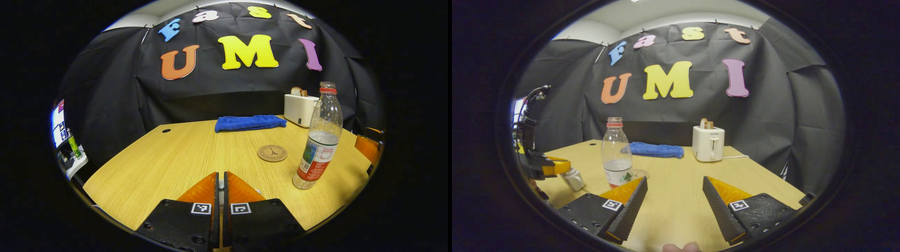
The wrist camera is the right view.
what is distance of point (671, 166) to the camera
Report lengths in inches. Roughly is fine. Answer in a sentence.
Point (671, 166) appears at a camera distance of 18 in.
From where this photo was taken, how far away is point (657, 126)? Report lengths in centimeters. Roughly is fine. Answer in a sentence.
The camera is separated from point (657, 126) by 74 cm.
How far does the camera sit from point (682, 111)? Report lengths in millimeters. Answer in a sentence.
Looking through the camera, point (682, 111) is about 691 mm away.
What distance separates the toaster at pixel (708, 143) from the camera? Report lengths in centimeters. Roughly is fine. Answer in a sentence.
The camera sees the toaster at pixel (708, 143) at a depth of 47 cm.
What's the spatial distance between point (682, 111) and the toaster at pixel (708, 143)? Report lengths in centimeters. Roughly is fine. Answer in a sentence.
The toaster at pixel (708, 143) lies at a distance from point (682, 111) of about 32 cm.
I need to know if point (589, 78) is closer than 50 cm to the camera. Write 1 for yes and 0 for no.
0
